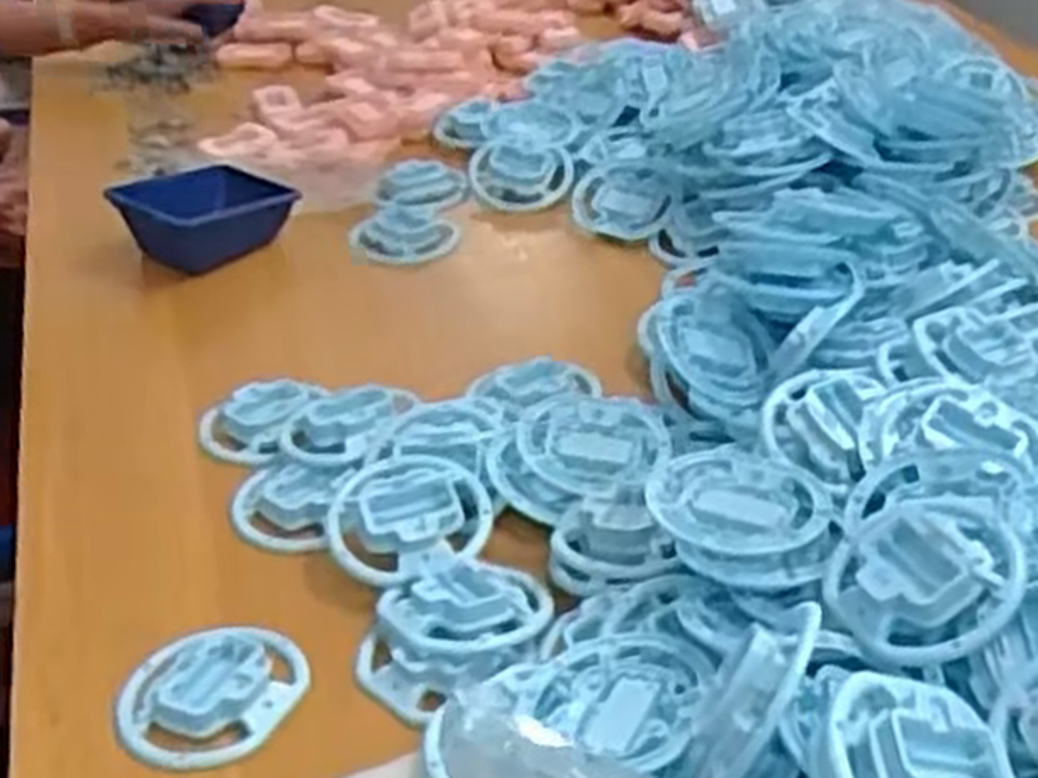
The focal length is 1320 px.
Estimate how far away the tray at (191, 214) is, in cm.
122.8
